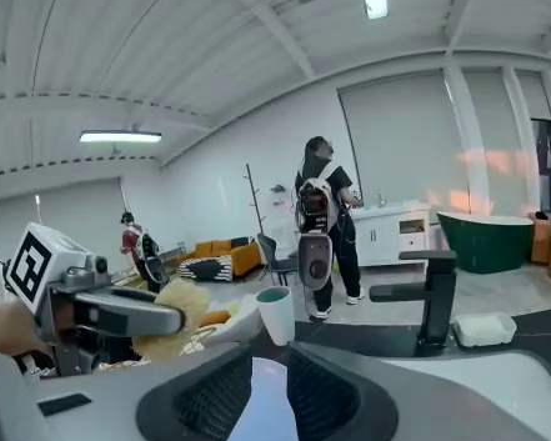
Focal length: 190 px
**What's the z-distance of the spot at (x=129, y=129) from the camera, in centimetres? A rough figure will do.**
The estimated depth of the spot at (x=129, y=129) from the camera is 258cm.

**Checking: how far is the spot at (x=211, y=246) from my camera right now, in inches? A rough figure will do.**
From where the picture was taken, the spot at (x=211, y=246) is about 149in away.

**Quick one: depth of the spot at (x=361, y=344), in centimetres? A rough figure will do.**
The camera sees the spot at (x=361, y=344) at a depth of 32cm.

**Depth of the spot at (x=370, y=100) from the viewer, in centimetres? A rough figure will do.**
The camera sees the spot at (x=370, y=100) at a depth of 238cm.

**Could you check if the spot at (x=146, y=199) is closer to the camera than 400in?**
yes

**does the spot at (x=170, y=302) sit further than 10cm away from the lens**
yes

